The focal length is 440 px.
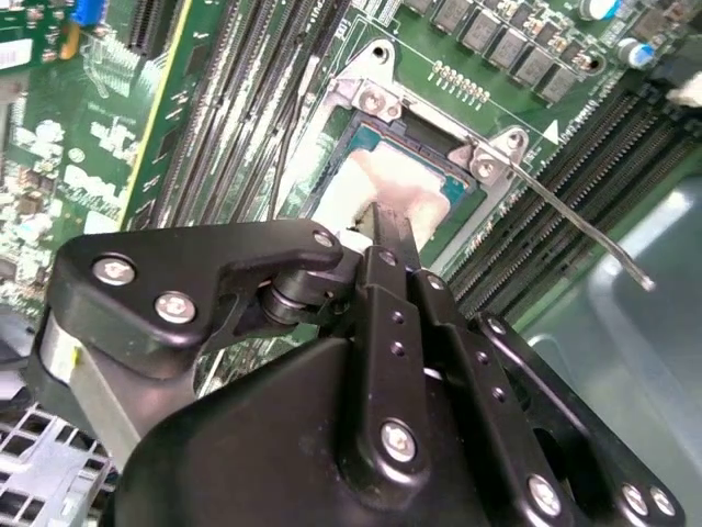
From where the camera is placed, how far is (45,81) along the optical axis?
0.497 ft

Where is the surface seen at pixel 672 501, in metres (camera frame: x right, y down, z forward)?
(0.066, 0.049, 0.087)

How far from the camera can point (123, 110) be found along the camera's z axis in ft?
0.511

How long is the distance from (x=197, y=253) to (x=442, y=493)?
0.063 metres

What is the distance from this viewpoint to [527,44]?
13.7 centimetres

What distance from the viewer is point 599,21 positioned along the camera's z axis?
13.4cm

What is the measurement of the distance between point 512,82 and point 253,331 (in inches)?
4.57

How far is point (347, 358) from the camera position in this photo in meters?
0.087

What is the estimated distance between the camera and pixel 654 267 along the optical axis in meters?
0.162

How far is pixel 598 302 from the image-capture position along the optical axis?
0.574 feet

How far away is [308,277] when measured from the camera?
110mm

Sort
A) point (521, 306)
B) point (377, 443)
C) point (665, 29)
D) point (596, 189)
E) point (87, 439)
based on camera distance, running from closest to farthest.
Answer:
point (377, 443), point (665, 29), point (596, 189), point (521, 306), point (87, 439)

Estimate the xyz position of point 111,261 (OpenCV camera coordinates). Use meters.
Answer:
(-0.041, 0.000, 0.074)

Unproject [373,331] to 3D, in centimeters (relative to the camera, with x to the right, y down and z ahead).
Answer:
(0.5, 1.4, 8.7)

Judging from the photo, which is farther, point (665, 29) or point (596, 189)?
point (596, 189)

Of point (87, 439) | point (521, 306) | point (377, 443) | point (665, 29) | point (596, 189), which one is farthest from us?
point (87, 439)

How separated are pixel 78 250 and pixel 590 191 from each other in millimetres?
165

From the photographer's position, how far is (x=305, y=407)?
0.072 metres

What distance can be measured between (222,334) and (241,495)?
50 mm

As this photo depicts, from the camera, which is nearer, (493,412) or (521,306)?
(493,412)

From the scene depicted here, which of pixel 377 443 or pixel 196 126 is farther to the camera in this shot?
pixel 196 126

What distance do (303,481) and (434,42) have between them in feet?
0.435

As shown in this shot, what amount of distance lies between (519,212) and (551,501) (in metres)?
0.122
